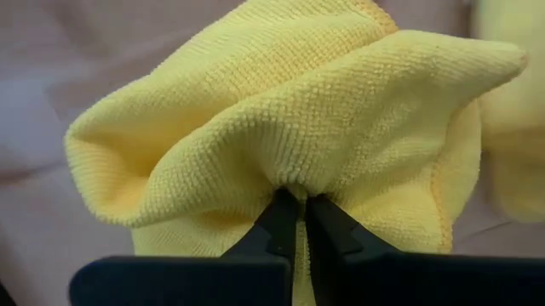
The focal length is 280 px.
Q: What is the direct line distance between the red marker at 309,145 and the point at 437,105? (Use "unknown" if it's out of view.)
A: unknown
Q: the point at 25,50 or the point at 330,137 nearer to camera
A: Going with the point at 330,137.
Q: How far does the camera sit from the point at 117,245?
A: Depth: 0.18 m.
